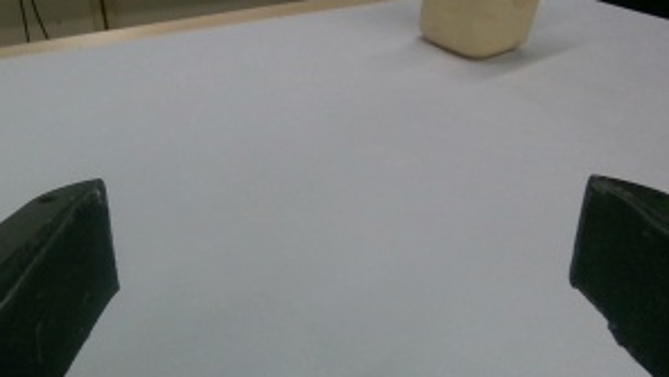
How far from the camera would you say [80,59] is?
380mm

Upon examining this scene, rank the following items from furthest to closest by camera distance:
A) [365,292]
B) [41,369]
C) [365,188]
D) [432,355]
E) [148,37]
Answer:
[148,37], [365,188], [365,292], [432,355], [41,369]

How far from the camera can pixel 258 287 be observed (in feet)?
0.689

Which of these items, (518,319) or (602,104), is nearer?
(518,319)

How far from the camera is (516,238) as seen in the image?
0.252 m

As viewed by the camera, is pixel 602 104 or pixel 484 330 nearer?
pixel 484 330

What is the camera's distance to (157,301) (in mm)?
199

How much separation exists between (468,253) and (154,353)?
0.480 ft

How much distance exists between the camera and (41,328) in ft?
0.218

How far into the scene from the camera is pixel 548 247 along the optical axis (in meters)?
0.248

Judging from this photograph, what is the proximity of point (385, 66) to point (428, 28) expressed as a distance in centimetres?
7.3

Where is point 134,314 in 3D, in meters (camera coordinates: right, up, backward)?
(-0.080, -0.051, -0.192)

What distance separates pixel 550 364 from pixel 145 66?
0.339 meters

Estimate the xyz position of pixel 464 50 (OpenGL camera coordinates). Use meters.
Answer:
(0.112, 0.121, -0.433)

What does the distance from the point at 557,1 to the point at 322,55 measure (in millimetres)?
368

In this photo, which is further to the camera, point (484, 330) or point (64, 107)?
point (64, 107)

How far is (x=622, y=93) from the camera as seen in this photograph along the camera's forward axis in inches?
15.91

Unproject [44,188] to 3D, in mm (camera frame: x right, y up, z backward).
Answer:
(-155, 0, -249)

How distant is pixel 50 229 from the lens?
0.070 meters

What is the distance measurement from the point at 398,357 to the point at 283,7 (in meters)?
0.439

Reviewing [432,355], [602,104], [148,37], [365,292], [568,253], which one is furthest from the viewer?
[148,37]

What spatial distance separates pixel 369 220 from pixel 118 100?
0.661 ft

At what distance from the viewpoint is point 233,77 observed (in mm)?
373
